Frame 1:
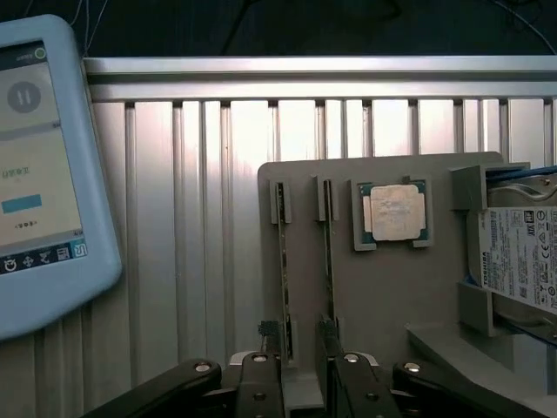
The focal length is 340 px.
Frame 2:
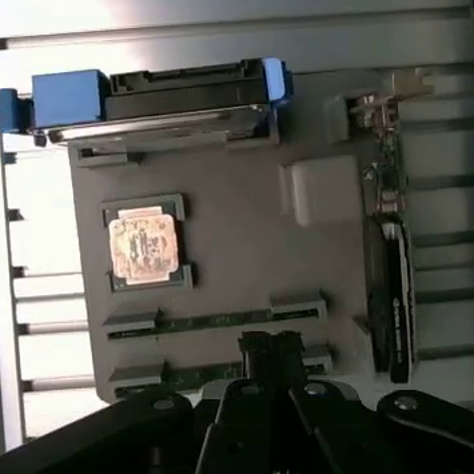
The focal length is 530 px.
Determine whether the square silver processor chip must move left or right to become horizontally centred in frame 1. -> left
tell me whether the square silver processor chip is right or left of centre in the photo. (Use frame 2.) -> left
